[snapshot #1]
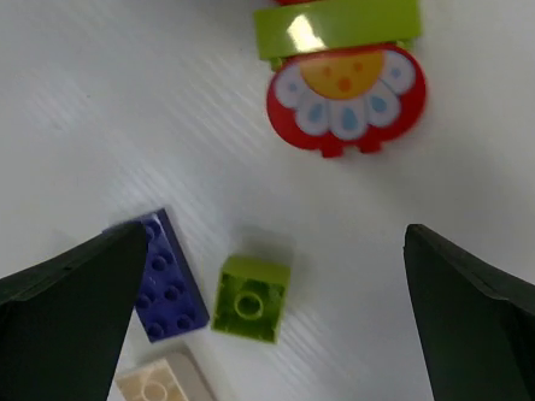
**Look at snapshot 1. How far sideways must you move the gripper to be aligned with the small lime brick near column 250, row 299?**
1.3 centimetres left

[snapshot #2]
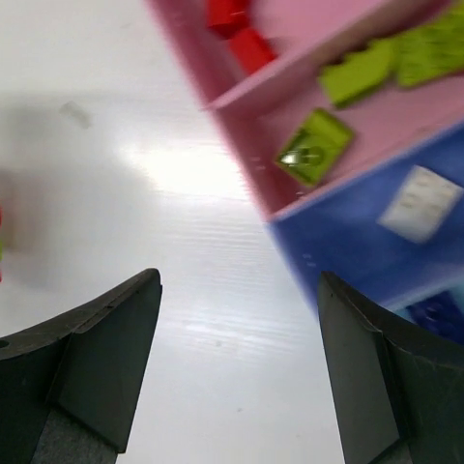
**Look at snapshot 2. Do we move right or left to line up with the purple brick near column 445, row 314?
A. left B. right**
B. right

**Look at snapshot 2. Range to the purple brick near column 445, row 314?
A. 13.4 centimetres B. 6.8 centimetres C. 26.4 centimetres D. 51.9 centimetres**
C. 26.4 centimetres

